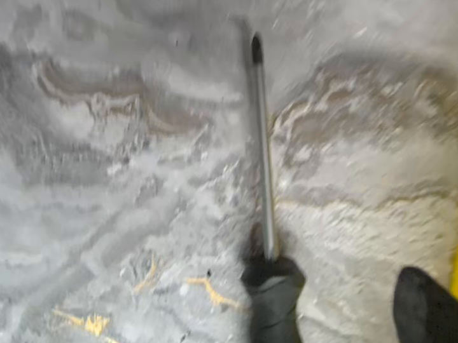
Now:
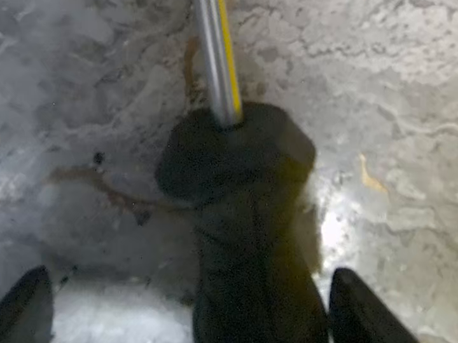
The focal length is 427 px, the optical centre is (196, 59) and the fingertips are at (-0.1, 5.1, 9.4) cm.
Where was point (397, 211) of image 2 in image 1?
[343, 324]
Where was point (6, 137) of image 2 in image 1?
[170, 257]
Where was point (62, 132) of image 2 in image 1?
[195, 258]
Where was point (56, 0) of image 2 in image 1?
[203, 199]
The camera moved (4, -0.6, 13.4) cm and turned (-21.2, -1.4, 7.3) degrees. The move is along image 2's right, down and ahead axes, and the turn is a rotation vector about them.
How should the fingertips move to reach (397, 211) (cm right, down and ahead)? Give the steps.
Same point in image 1: (343, 324)
Lens distortion: small, but non-square pixels can throw off triangulation
Depth by eye ≈ 10.0 cm
Right of the camera ≈ 4.7 cm
Down from the camera ≈ 3.3 cm
From the fingertips = (right, down, depth) - fingertips = (4.7, 3.3, 10.0) - (-0.1, 5.1, 9.4) = (4.8, -1.8, 0.6) cm
Would the fingertips close on that exact spot? maybe
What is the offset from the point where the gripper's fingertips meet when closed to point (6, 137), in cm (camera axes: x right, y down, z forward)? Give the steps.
Same point in image 1: (170, 257)
Lens distortion: small
Corrected for the turn = (170, 257) rotated by (21.2, 1.4, -7.3) degrees = (196, 88)
Shift in x = 196 - 6 = 190 px
Pixels from centre = 196 - 196 = 0 px
Depth = (focal length × move right - pixels from centre × move ahead) / shift = (427 × 4 - 0 × 13.4) / 190 = (1708 - 0) / 190 = 1708 / 190 = 9.0 cm
Right of the camera = (x - centre x) × depth / focal length = (6 - 196) × 9.0 / 427 = -4.0 cm
Down from the camera = (y - centre y) × depth / focal length = (137 - 59) × 9.0 / 427 = 1.6 cm
From the fingertips = (right, down, depth) - fingertips = (-4.0, 1.6, 9.0) - (-0.1, 5.1, 9.4) = (-3.9, -3.5, -0.4) cm
Would the fingertips close on that exact spot? no
